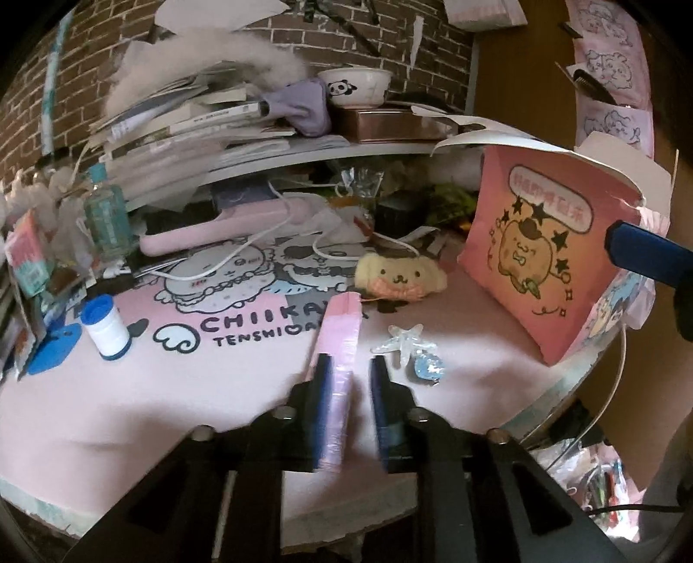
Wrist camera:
Measure the point at x=132, y=306 to the point at x=186, y=376, straight line. (in mm) No need to be exact. Number only. 98
Camera-to-point at x=132, y=306 range (mm)? No need to be exact. Number only. 168
So how far away from us is the point at x=186, y=376 in this picture (mm)? No need to be exact. Number only. 131
What's the range from the camera to the point at x=293, y=169 (mm)? No need to be exact. Number only. 349
If I drew a straight line from the point at x=404, y=287 to the point at x=301, y=196, how long would it be (mm)? No need to be exact. Number only. 194
The point at x=348, y=330 vs the point at x=470, y=277, which is nearer the lens? point at x=348, y=330
Say whether the point at x=301, y=196 sits closer to the lens than the point at x=404, y=287 does. no
